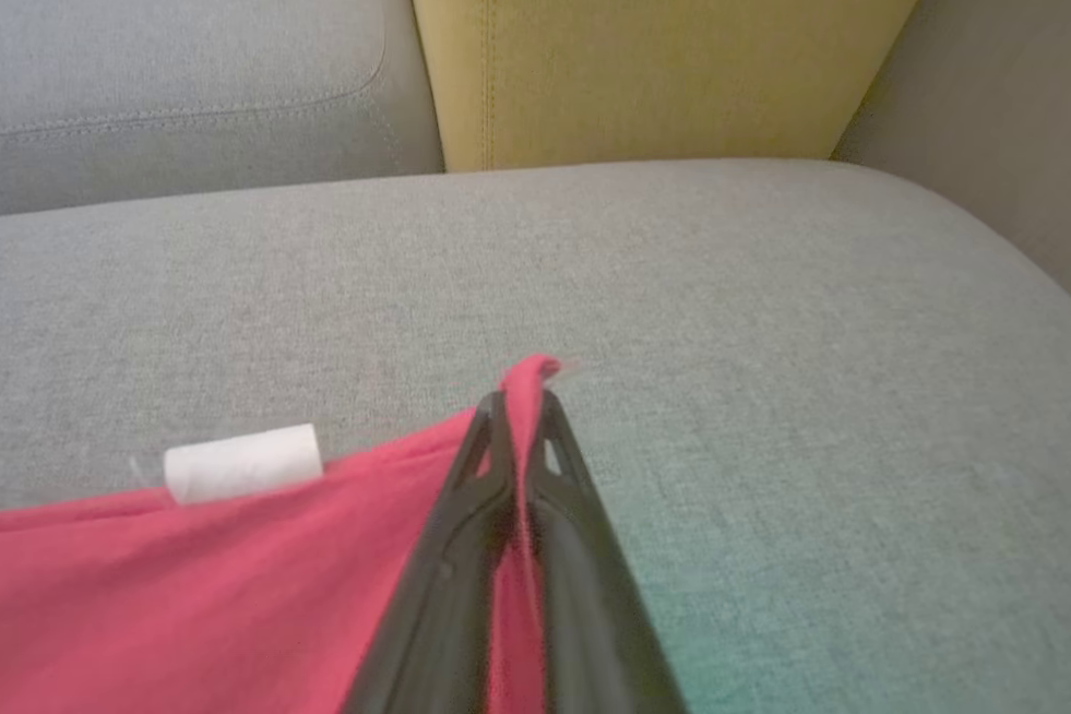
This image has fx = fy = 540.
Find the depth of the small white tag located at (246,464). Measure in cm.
approximately 15.1 centimetres

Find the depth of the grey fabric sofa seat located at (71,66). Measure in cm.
approximately 35.0 centimetres

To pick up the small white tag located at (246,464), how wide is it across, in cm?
approximately 1.7 centimetres

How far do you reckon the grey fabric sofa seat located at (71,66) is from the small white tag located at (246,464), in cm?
approximately 37.6 centimetres

